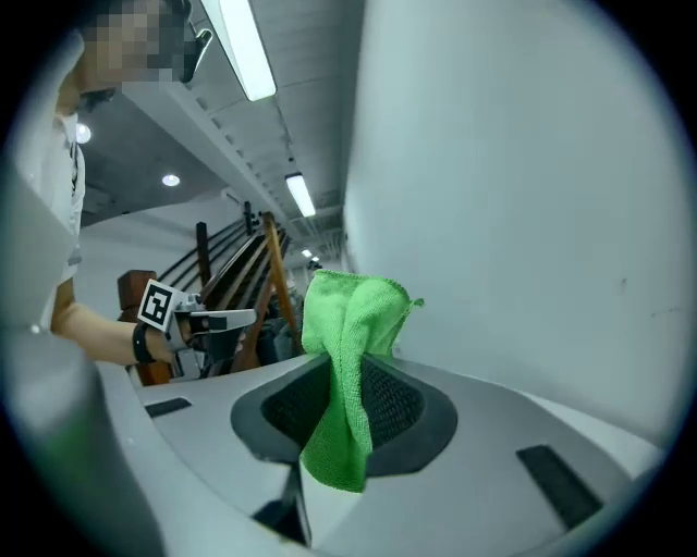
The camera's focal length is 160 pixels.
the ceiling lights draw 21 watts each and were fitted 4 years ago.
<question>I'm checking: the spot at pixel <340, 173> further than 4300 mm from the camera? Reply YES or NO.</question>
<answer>NO</answer>
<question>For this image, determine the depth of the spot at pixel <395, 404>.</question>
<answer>The depth of the spot at pixel <395, 404> is 66 mm.</answer>
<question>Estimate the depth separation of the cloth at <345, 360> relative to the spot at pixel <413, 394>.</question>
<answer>The distance from the camera to the cloth at <345, 360> exceeds that to the spot at pixel <413, 394> by 42 mm.</answer>
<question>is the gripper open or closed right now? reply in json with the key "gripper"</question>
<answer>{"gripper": "closed"}</answer>
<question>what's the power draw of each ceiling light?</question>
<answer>each ceiling light draws 21 watts.</answer>
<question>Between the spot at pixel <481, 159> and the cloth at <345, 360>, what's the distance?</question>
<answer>The distance from the spot at pixel <481, 159> to the cloth at <345, 360> is 451 mm.</answer>
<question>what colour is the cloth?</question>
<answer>bright green</answer>
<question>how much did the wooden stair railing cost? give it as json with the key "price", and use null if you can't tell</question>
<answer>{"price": null}</answer>
